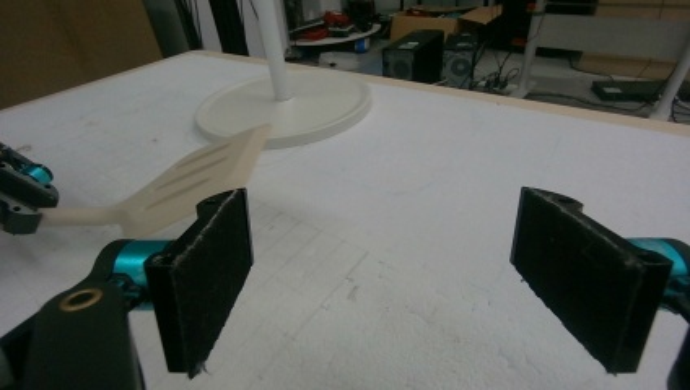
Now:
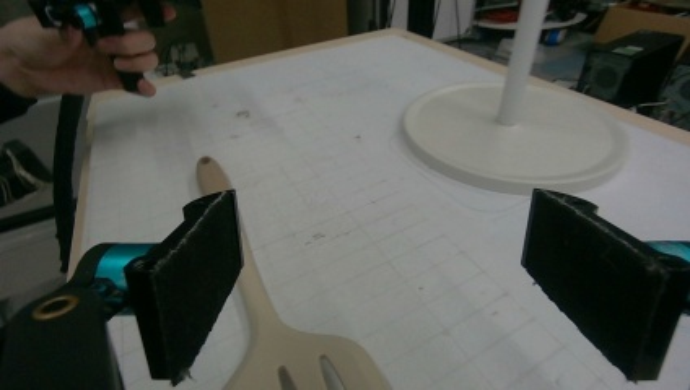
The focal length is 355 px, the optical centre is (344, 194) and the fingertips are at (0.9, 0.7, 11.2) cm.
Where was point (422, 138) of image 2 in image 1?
[213, 126]
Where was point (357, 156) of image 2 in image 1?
[153, 155]
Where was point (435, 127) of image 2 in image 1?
[223, 115]
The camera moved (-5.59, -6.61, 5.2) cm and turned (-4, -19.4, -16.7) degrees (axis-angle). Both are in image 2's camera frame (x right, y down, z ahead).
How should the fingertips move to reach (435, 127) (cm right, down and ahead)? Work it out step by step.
Match in image 1: (223, 115)
Lens distortion: small
Corrected for the turn = (223, 115) rotated by (4, 19.4, 16.7) degrees = (375, 79)
Parallax in x = 375 - 435 = -60 px
Pixels from centre = 375 - 344 = 31 px
Depth = (focal length * move right - pixels from centre * move ahead) / parallax = (355 * (-5.59) - 31 * 5.2) / (-60) = (-1984.45 - 161.2) / (-60) = -2145.65 / (-60) = 35.8 cm
Right of the camera = (x - centre x) * depth / focal length = (435 - 344) * 35.8 / 355 = 9.2 cm
Down from the camera = (y - centre y) * depth / focal length = (127 - 194) * 35.8 / 355 = -6.8 cm
From the fingertips = (right, down, depth) - fingertips = (9.2, -6.8, 35.8) - (0.9, 0.7, 11.2) = (8.3, -7.5, 24.6) cm
Would closing now pinch that exact spot? no
